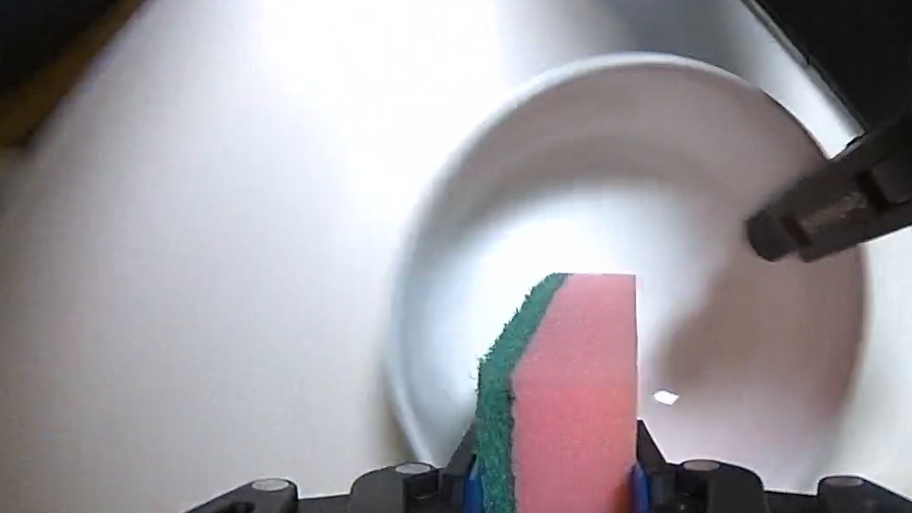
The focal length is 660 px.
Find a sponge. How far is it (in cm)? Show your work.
Pixel: (556, 390)
Edges: (476, 446), (634, 446)
Size in the image = 634 - 476 = 158 px
Actual size ≈ 2.8 cm
Depth = focal length * actual size / size in the image = 660 * 2.8 / 158 = 11.7 cm
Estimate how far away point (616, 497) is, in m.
0.11
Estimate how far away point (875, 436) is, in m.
0.31
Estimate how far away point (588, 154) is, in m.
0.23
